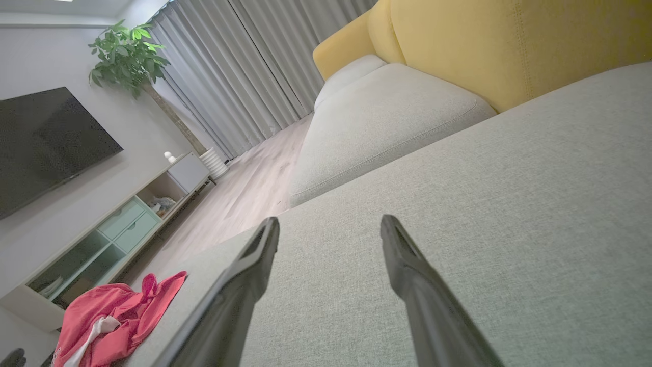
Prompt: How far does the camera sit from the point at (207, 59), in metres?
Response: 3.421 m.

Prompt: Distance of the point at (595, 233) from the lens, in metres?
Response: Estimated at 0.182 m.

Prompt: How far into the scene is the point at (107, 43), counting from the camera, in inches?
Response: I'd estimate 102.5 in.

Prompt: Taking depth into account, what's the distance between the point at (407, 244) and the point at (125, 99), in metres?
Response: Around 3.890 m, point to point.

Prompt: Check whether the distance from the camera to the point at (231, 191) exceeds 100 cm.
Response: Yes.

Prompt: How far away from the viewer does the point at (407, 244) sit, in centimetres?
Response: Estimated at 9.3 cm.

